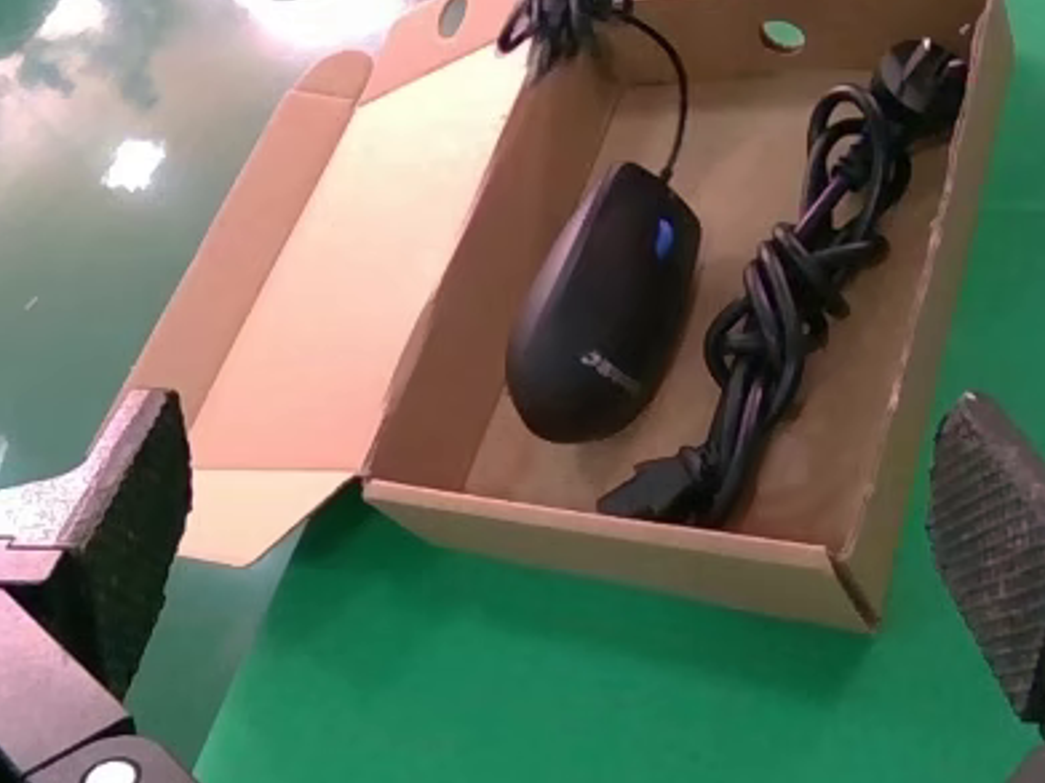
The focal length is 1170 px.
range to the box: 57.7 cm.
the mouse measured length: 11.6 cm.
viewer distance to the mouse: 44.2 cm.
width across the mouse: 6.1 cm.
